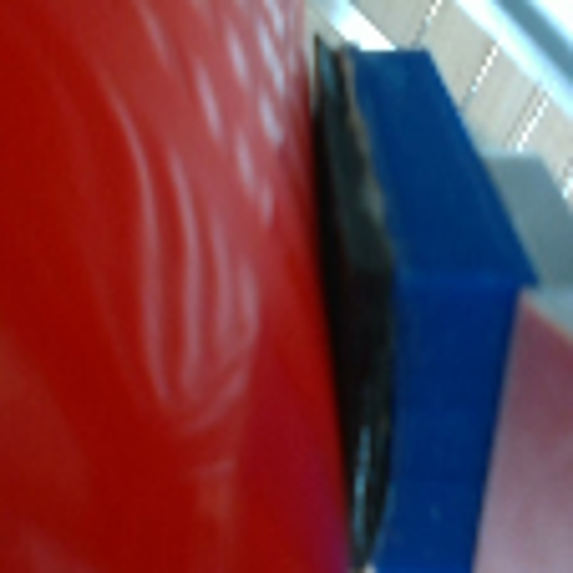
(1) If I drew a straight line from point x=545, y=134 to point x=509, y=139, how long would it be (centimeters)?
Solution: 1.7 centimetres
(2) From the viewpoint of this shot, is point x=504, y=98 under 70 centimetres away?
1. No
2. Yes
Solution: 2
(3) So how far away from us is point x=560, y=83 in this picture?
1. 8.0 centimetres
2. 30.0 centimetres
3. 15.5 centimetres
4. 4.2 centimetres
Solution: 2
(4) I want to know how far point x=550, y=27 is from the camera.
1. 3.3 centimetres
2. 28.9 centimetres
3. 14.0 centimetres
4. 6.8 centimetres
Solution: 2
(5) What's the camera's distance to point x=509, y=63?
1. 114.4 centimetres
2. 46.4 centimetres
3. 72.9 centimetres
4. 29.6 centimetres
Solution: 4
